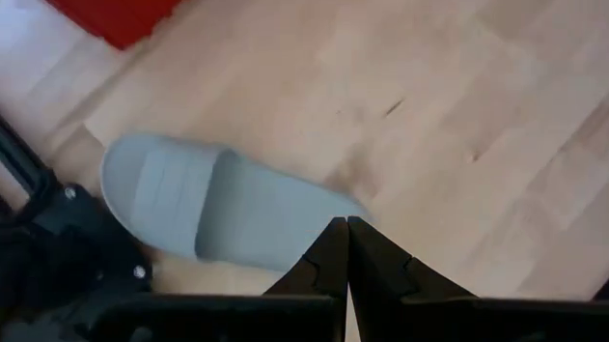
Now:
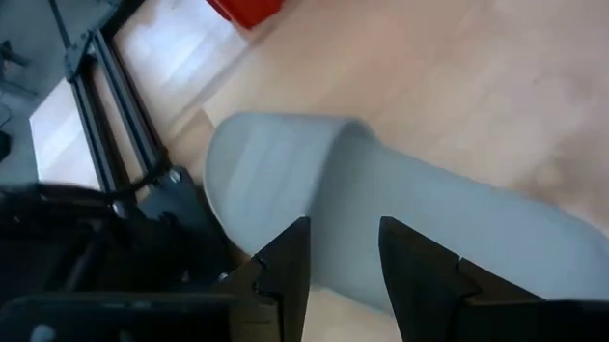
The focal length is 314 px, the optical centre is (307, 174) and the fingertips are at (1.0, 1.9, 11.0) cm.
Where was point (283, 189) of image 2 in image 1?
[181, 200]
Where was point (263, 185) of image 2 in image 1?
[165, 198]
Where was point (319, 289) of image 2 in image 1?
[212, 262]
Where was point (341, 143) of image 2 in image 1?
[220, 165]
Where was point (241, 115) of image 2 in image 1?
[130, 138]
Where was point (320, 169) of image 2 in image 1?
[208, 185]
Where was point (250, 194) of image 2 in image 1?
[154, 206]
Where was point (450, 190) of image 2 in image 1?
[290, 190]
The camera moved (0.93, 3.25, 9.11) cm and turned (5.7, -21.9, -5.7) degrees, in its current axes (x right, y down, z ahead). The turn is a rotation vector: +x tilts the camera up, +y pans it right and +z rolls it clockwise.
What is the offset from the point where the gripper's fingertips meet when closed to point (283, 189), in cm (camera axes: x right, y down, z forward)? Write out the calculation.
Match in image 1: (181, 200)
Lens distortion: small
Corrected for the turn = (181, 200) rotated by (-5.7, 21.9, 5.7) degrees = (303, 223)
Shift in y = 223 - 189 = 34 px
Pixels from centre = 223 - 174 = 49 px
Depth = (focal length * move down - pixels from centre * move ahead) / shift = (314 * 3.25 - 49 * 9.11) / 34 = (1020.5 - 446.39) / 34 = 574.11 / 34 = 16.9 cm
Right of the camera = (x - centre x) * depth / focal length = (283 - 307) * 16.9 / 314 = -1.3 cm
Down from the camera = (y - centre y) * depth / focal length = (189 - 174) * 16.9 / 314 = 0.8 cm
Offset = (right, down, depth) - fingertips = (-1.3, 0.8, 16.9) - (1.0, 1.9, 11.0) = (-2.3, -1.1, 5.9) cm
Between the fingers? no
